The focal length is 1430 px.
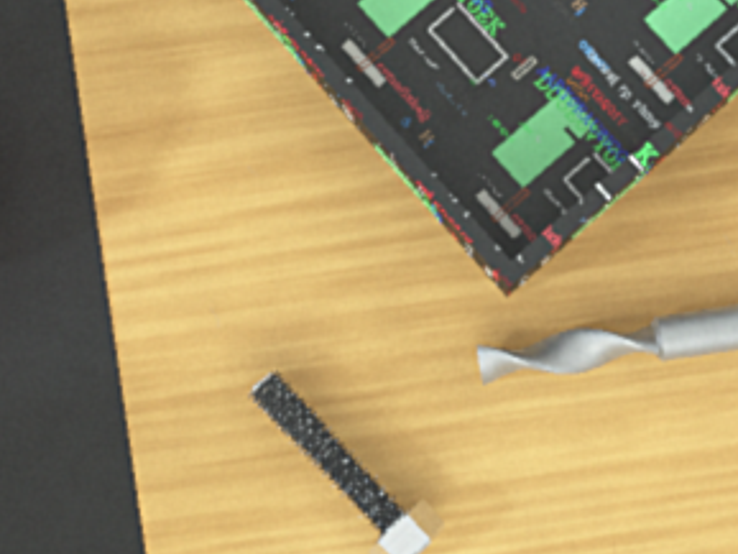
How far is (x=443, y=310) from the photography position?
421 mm

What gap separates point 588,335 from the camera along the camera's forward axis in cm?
40.7

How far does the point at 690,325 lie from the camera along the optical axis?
15.85 inches

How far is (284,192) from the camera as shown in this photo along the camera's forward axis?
0.428 m

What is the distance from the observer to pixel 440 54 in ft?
1.391
